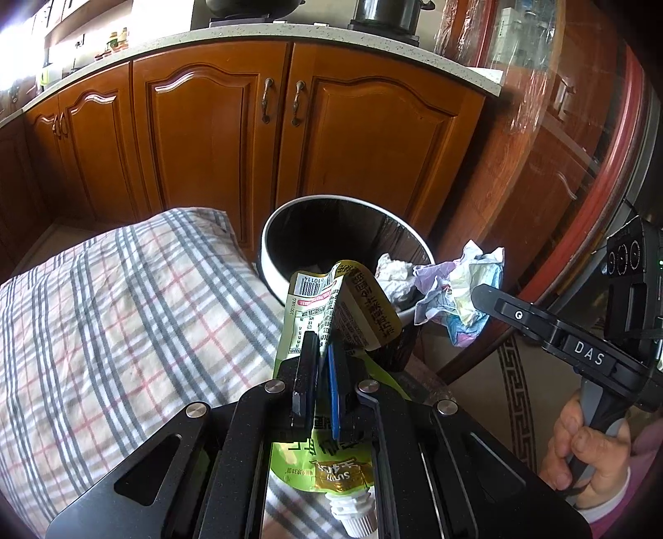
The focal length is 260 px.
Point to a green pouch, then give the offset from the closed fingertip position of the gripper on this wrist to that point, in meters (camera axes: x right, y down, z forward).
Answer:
(331, 307), offset (0.006, -0.019, -0.013)

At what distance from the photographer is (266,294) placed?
0.769ft

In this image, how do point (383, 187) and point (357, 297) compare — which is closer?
point (357, 297)

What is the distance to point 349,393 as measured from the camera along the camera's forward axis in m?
0.08

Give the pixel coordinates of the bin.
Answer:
[273, 231]

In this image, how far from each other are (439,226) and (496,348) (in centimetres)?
44.9

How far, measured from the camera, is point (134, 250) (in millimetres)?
249

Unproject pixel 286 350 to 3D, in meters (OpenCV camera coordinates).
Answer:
(-0.017, 0.040, 0.127)

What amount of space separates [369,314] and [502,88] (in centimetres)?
72.0

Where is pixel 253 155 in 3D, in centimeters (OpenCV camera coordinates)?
(-16.7, -29.5, 58.6)

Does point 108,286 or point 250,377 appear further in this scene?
point 108,286

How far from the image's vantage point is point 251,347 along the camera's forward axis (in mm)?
201

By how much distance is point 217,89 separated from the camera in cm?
45.7

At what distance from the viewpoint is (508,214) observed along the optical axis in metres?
0.46

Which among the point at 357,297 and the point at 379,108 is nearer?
the point at 357,297

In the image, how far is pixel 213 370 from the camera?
0.618ft

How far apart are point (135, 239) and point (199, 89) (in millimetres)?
452

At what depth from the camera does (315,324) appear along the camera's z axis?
0.12m

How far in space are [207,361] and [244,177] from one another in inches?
22.13
